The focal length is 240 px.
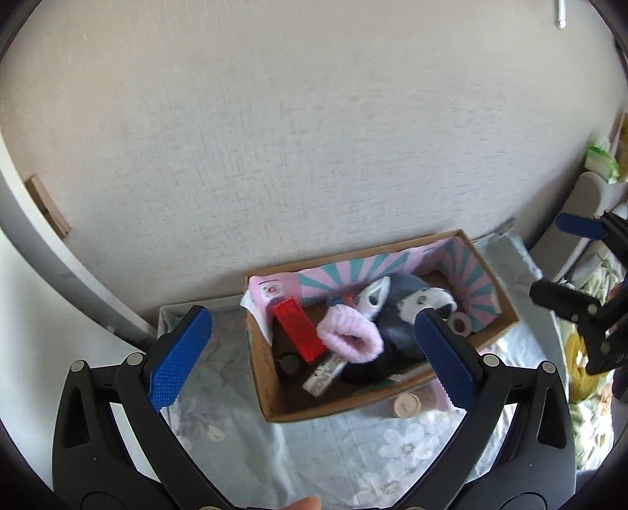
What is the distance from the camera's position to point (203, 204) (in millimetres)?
204

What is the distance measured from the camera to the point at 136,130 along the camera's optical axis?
0.13 meters

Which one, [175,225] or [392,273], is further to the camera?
[392,273]

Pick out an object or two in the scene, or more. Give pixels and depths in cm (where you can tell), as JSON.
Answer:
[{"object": "pink sock", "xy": [349, 339], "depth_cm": 26.3}, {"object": "textured wall", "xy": [314, 137]}, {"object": "red box", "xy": [298, 330]}, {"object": "floral cloth", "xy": [353, 451], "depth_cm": 25.0}, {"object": "cardboard box", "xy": [271, 387], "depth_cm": 24.6}]

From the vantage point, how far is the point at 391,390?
215 millimetres

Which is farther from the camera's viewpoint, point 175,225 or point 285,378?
point 285,378

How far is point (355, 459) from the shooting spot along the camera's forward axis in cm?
24.3

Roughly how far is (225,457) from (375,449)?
0.673 ft

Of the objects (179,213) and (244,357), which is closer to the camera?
(179,213)

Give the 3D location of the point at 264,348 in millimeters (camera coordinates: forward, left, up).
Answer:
(267, 56, -105)

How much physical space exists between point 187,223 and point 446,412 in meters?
0.43

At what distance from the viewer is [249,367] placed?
301 millimetres

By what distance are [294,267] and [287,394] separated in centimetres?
16.7

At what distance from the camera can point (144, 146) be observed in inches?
5.57

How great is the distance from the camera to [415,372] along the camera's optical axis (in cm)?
23.2

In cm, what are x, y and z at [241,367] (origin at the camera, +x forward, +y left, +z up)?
(30.0, 9.7, -14.9)

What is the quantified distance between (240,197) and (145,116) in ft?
0.38

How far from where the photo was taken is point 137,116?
12.1 centimetres
